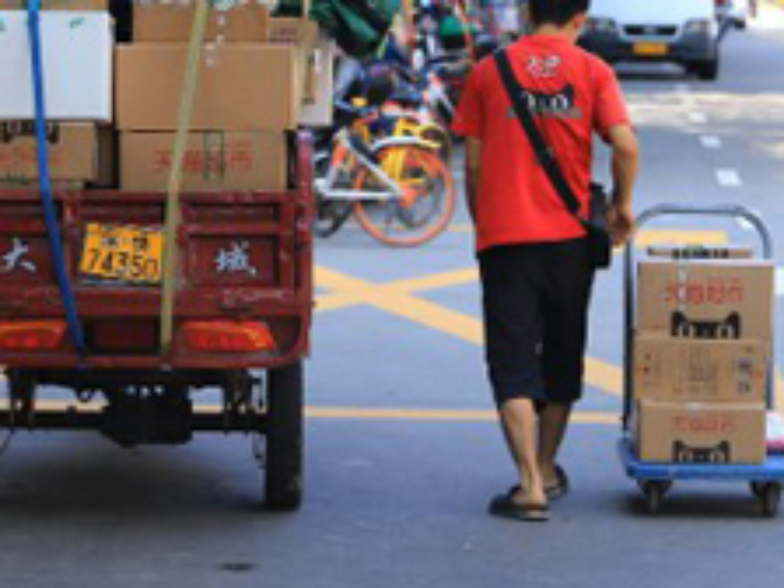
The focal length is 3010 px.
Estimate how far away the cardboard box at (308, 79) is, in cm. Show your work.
Endpoints: (289, 16), (326, 126)
Real size: about 40.1 cm
Apparent size = sqrt((326 - 289)^2 + (126 - 16)^2) = 116 px
Distance = focal length * real size / apparent size = 3010 * 40.1 / 116 = 1040.5 cm
